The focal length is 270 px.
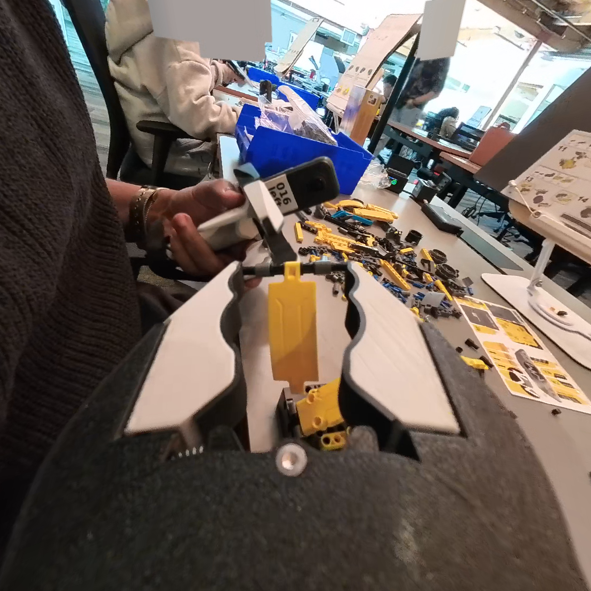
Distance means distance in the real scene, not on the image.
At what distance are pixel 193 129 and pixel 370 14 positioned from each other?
238.21 inches

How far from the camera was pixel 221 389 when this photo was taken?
71 millimetres

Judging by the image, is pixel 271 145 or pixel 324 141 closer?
pixel 271 145

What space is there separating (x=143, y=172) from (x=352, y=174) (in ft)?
2.775

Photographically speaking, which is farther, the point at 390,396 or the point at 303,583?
the point at 390,396

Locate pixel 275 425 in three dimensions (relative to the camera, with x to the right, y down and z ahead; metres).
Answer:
(-0.016, 0.100, 0.210)

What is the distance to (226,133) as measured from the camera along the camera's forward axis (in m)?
0.927

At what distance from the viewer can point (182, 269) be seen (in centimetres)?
25.3

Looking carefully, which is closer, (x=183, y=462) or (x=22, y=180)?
(x=183, y=462)

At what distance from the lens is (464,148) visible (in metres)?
2.868

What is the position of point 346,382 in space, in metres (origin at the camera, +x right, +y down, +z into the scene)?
(0.014, 0.023, 0.073)

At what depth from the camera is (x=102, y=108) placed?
9.181 ft

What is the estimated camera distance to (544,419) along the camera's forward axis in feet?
0.967

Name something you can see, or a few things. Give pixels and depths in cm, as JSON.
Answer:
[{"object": "thin black axle", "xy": [327, 267], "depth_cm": 13.5}, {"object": "flat yellow panel", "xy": [292, 323], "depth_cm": 13.2}, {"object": "sticker sheet", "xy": [519, 351], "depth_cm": 37.7}, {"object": "stand", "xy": [543, 262], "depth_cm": 49.6}]

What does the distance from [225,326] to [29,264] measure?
12.4cm

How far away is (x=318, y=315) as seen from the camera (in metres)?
0.317

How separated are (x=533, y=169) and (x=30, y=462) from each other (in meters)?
0.710

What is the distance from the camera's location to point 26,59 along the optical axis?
15.2 centimetres
